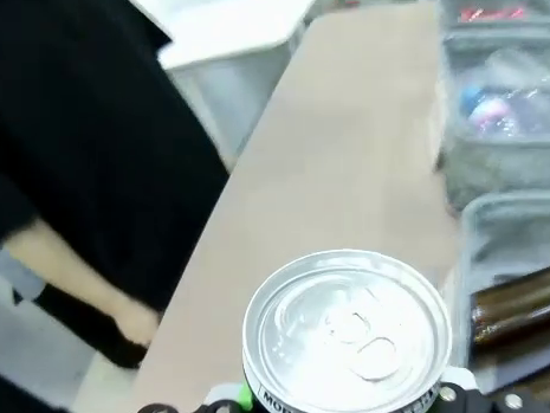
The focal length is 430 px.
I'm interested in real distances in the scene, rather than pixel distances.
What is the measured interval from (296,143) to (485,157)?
0.32 m

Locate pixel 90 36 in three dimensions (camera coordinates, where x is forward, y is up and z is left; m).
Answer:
(0.554, 0.253, 0.266)

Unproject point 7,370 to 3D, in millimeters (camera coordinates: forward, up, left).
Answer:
(1757, -808, 1354)

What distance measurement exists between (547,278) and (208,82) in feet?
6.27

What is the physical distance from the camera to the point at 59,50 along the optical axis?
518 mm

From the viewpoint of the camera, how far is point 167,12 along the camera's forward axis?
179.7 cm

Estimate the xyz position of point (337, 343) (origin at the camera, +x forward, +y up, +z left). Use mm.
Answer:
(102, -34, -16)

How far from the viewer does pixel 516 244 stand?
14.45 inches

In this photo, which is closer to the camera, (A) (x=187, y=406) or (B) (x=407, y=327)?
(B) (x=407, y=327)

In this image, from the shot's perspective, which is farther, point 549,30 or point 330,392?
point 549,30

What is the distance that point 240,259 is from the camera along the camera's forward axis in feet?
1.64

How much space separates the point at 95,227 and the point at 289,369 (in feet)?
1.98

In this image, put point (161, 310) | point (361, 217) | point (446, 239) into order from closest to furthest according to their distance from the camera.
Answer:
point (446, 239) → point (361, 217) → point (161, 310)

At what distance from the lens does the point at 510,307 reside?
28.9 cm

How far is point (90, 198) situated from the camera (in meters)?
0.61

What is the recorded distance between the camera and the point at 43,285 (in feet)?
3.59

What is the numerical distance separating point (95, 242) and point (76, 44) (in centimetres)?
30.6

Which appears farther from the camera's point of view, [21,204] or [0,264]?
[0,264]

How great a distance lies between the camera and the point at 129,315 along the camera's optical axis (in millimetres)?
698

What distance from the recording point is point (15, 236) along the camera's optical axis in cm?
53.5

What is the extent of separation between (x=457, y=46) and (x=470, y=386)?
1.902 feet

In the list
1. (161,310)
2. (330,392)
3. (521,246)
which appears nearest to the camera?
(330,392)

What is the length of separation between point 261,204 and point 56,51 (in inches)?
14.11
